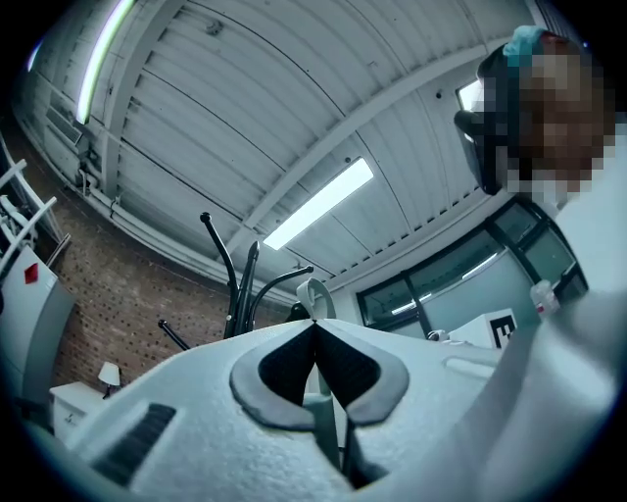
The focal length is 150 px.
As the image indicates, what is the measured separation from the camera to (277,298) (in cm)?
241.5

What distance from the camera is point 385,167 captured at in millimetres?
1340

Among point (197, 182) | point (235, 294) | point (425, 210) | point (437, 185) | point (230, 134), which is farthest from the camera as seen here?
point (425, 210)

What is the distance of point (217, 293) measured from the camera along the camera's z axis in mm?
1892

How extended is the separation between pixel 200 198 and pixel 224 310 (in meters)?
1.522

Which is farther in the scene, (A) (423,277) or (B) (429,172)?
(A) (423,277)

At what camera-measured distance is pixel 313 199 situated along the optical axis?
115.9cm

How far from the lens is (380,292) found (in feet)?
8.165

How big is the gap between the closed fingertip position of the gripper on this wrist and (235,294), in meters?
0.243

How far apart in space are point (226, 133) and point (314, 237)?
60.50 inches

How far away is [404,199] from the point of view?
1639 millimetres

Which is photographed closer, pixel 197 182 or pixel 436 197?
pixel 197 182

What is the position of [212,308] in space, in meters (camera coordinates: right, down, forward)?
(-1.387, 0.832, 1.713)

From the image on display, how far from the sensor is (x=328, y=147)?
1.024m

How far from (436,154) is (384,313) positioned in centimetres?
241.7

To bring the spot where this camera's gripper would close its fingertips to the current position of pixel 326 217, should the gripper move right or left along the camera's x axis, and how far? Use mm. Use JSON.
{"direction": "right", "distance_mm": 153}

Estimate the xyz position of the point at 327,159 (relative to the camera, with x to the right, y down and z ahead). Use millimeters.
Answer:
(135, -834, 1268)

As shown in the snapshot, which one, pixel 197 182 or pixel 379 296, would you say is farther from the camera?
pixel 379 296

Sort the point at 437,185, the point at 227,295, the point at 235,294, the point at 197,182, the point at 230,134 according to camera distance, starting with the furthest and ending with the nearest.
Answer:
the point at 227,295 > the point at 437,185 > the point at 197,182 > the point at 230,134 > the point at 235,294

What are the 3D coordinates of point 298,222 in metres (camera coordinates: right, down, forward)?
(-0.135, -0.231, 1.306)

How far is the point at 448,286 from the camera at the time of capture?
1.764 meters

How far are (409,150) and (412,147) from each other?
0.182ft

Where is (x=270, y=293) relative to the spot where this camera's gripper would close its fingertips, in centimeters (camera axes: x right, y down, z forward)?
(-68.8, 68.3, 215.0)

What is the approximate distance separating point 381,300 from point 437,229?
1500 mm

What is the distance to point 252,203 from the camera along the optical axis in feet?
5.041

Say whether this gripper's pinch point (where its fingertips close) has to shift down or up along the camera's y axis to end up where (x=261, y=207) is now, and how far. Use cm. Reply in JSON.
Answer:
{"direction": "up", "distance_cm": 44.6}

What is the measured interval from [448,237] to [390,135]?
1.826m
